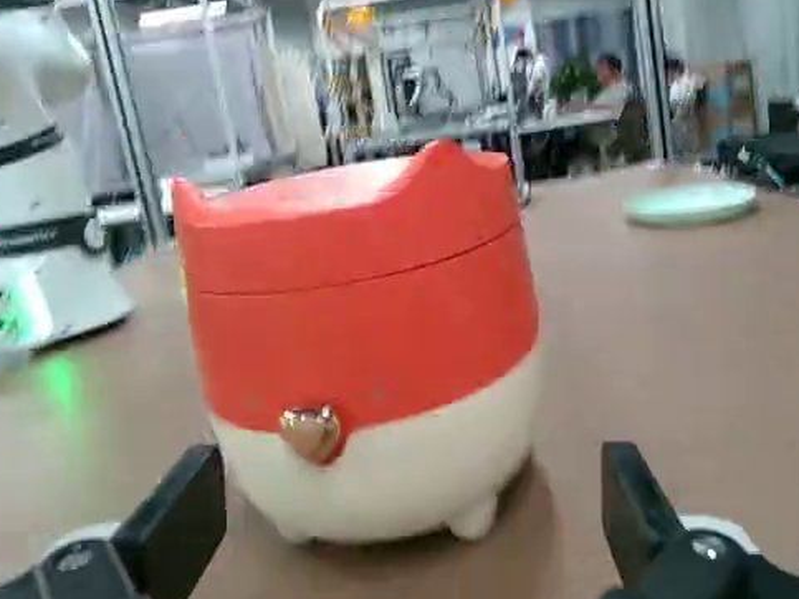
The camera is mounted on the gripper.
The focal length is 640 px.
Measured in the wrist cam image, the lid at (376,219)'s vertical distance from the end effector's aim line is 1.7 inches up.
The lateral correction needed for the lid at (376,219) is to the left.
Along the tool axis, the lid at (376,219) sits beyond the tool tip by 3.9 inches.
